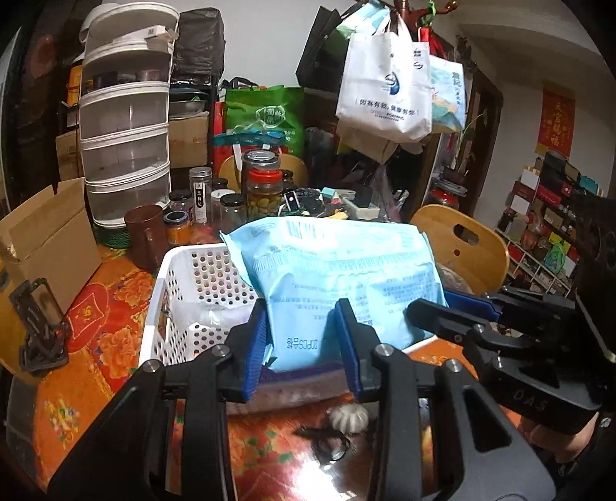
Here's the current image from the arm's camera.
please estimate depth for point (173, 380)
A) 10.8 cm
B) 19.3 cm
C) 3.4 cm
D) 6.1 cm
D
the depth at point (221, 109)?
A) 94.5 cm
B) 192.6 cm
A
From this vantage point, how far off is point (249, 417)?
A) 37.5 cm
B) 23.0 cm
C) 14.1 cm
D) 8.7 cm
B
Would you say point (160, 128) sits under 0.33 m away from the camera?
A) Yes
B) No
B
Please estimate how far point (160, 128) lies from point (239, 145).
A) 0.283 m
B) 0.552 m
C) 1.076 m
B
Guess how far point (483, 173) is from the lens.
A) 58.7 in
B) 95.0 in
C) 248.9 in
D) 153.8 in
B
